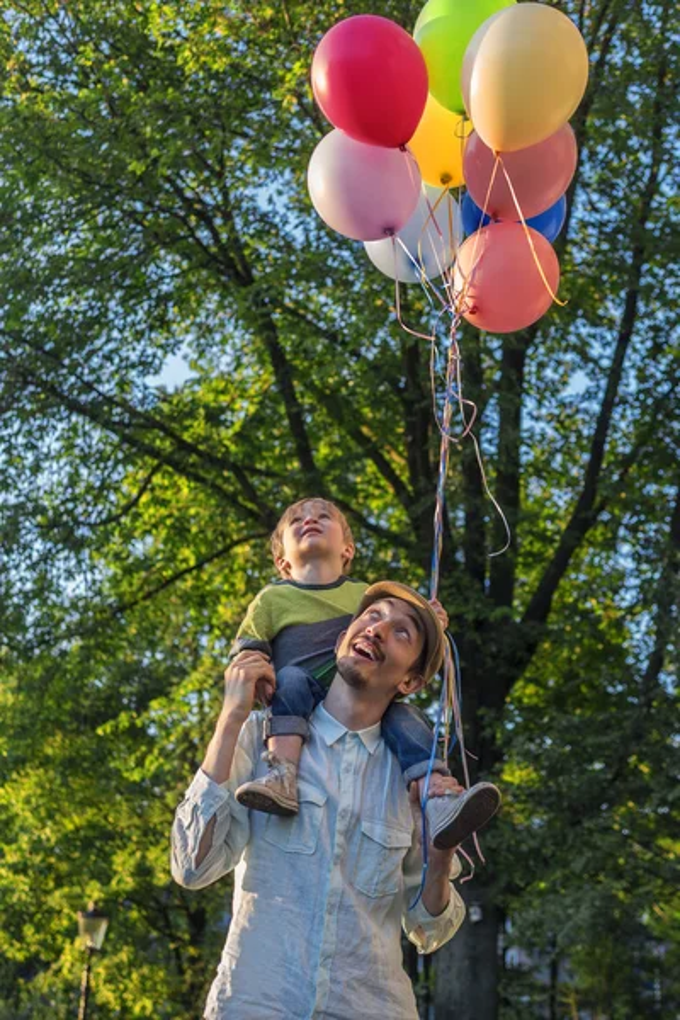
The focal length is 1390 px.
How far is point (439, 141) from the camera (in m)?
5.45
